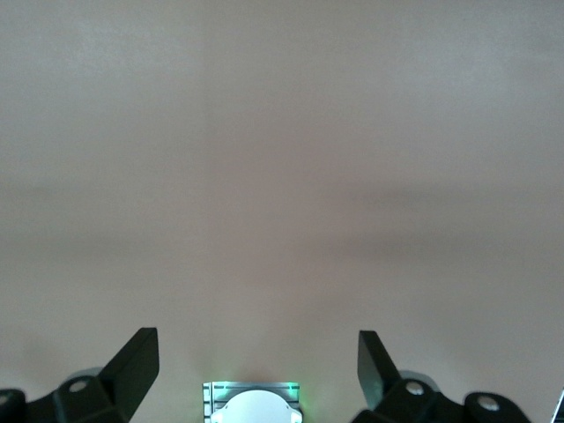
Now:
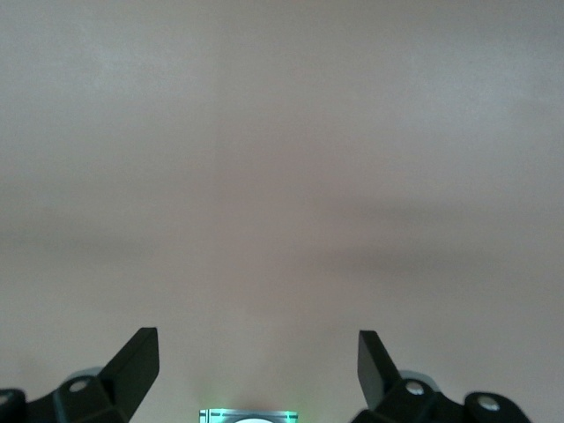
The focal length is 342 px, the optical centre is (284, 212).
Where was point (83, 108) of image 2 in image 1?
[67, 84]
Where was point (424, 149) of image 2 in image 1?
[418, 113]
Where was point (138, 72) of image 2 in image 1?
[121, 43]
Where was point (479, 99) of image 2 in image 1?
[474, 58]
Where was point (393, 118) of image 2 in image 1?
[385, 82]
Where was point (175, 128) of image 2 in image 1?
[163, 100]
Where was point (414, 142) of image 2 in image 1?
[408, 106]
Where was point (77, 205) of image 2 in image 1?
[69, 184]
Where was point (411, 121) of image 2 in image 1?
[403, 84]
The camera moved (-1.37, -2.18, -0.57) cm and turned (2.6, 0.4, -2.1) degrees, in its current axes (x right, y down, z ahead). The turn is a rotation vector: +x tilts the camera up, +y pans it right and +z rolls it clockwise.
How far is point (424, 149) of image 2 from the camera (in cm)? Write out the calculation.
In image 1: (418, 113)
Lens distortion: small
Without the rotation = (418, 113) rotated by (-2.6, -0.4, 2.1) degrees = (417, 135)
Disparity in y = 135 - 149 = -14 px
Pixels from centre = 135 - 212 = -77 px
Depth = (focal length * move down - pixels from centre * move ahead) / disparity = (342 * (-2.18) - (-77) * (-0.57)) / (-14) = (-745.56 - 43.89) / (-14) = -789.45 / (-14) = 56.4 cm
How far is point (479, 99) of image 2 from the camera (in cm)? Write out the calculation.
In image 1: (474, 58)
Lens distortion: small
Without the rotation = (474, 58) rotated by (-2.6, -0.4, 2.1) degrees = (473, 84)
Disparity in y = 84 - 99 = -15 px
Pixels from centre = 84 - 212 = -128 px
Depth = (focal length * move down - pixels from centre * move ahead) / disparity = (342 * (-2.18) - (-128) * (-0.57)) / (-15) = (-745.56 - 72.96) / (-15) = -818.52 / (-15) = 54.6 cm
